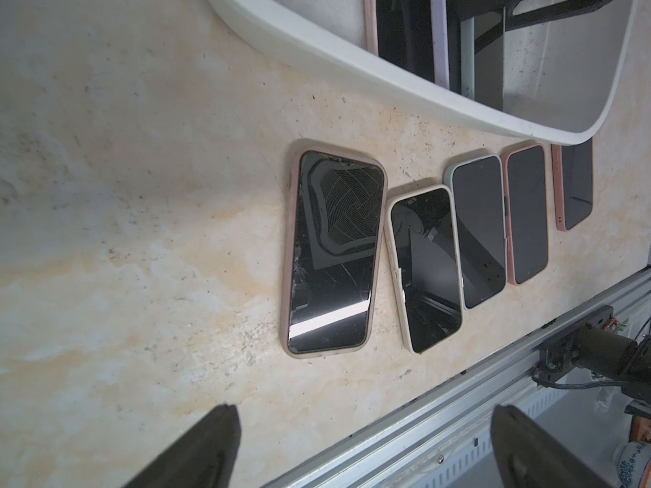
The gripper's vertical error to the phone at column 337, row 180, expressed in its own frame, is 4.2 centimeters up.
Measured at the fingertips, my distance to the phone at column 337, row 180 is 15.7 centimeters.
